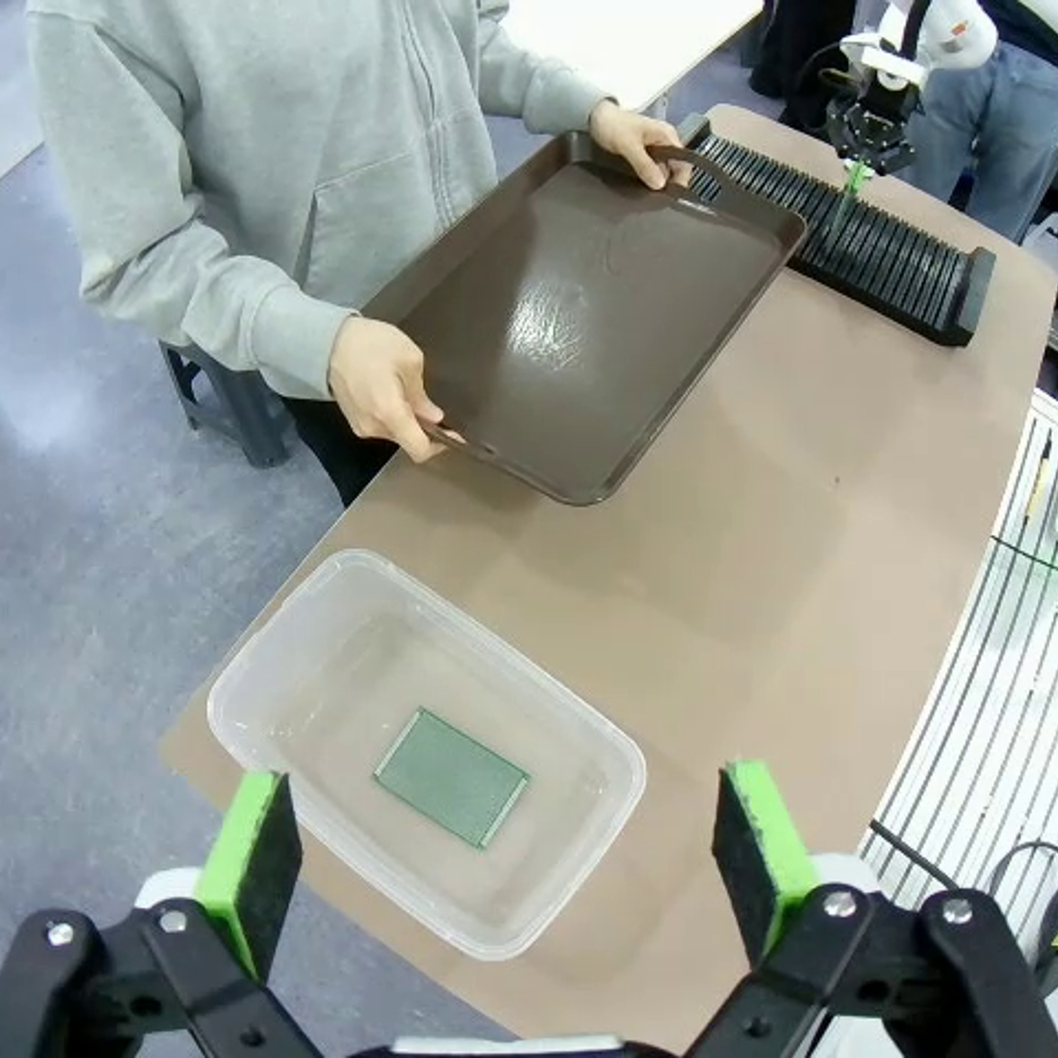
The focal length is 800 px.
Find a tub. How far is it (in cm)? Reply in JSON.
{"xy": [320, 682], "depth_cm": 72.1}
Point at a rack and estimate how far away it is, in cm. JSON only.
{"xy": [858, 210], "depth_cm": 95.4}
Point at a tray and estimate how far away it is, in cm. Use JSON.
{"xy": [583, 307], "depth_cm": 69.5}
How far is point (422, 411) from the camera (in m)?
0.62
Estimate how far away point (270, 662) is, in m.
0.66
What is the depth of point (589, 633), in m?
0.74
